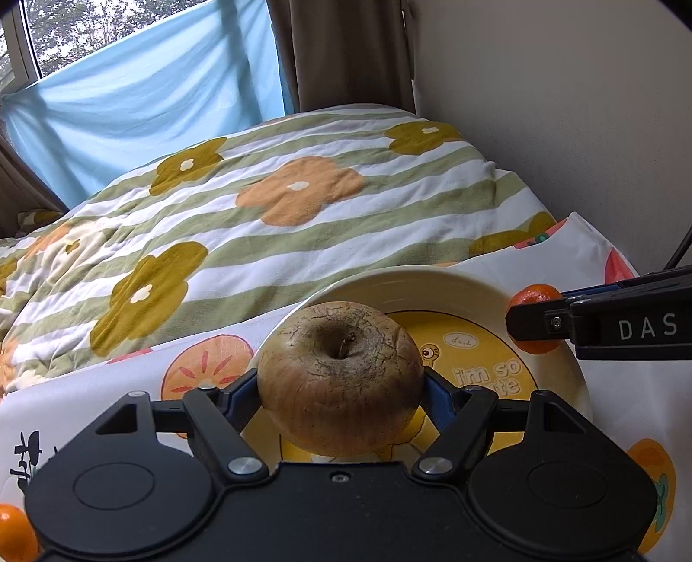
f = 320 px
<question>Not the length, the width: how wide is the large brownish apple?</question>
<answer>2.5 in.</answer>
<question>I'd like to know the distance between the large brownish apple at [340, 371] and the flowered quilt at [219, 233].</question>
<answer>23.3 in.</answer>
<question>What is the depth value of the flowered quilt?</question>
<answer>24.5 in.</answer>
